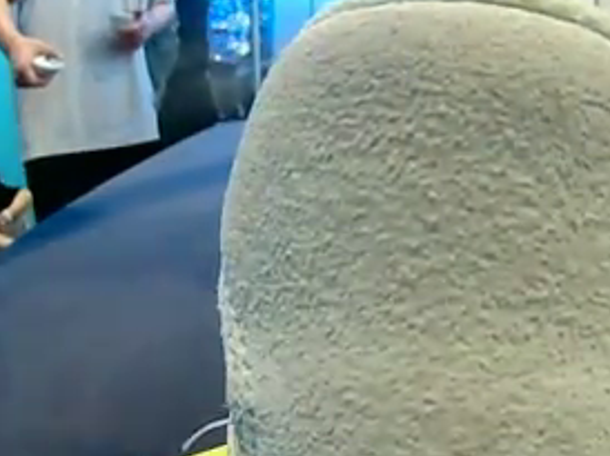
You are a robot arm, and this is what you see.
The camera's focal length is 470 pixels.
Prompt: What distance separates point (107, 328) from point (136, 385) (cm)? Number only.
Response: 6.1

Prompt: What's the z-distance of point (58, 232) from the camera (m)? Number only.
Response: 0.417

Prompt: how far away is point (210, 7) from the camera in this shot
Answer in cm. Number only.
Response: 210.3

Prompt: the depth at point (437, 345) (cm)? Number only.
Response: 5.3

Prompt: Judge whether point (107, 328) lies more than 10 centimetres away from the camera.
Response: yes

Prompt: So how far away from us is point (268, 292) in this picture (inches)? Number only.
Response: 2.5

